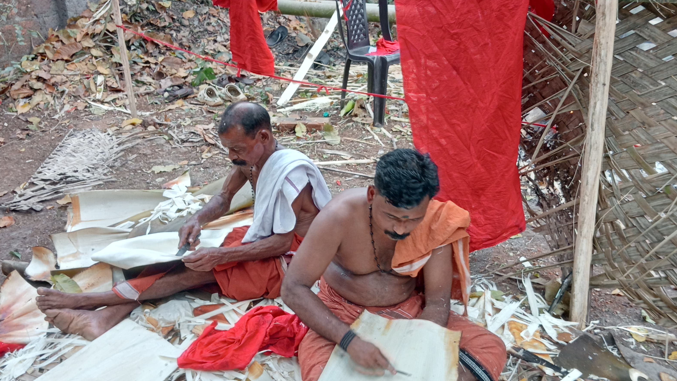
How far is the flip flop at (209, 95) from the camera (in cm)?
657.8
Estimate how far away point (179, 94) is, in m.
6.66
